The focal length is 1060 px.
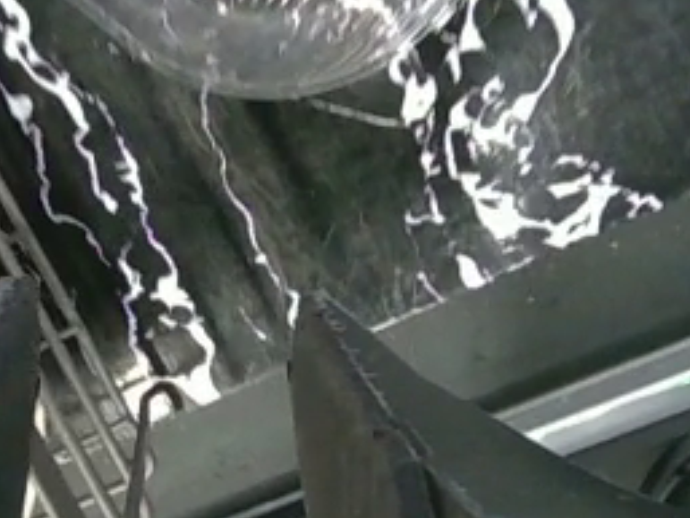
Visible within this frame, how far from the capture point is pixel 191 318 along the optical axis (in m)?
0.307

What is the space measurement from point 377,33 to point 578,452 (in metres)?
0.128

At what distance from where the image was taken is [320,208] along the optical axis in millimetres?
297

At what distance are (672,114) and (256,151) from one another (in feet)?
0.357

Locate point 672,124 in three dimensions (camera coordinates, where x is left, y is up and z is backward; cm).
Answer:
(-8.3, 3.5, -28.6)

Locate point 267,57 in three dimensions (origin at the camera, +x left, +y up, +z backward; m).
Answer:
(0.022, 0.055, -0.287)

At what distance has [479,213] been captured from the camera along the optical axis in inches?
11.60

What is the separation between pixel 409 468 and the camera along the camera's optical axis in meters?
0.088

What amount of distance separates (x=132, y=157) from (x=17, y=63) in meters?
0.044

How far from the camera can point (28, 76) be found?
292 millimetres

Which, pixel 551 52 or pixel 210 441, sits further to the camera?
pixel 210 441

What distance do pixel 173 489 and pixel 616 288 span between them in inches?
5.63

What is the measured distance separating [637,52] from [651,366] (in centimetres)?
8.8

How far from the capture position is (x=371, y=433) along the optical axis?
0.315 ft

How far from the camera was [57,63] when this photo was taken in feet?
0.954

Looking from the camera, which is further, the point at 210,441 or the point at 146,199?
the point at 210,441

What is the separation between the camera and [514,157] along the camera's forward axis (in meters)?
0.291

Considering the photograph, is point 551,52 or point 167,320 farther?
point 167,320

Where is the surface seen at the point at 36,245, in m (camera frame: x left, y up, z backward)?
(0.091, 0.004, -0.303)

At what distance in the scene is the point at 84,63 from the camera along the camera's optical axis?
290mm

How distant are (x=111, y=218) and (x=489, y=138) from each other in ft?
0.356
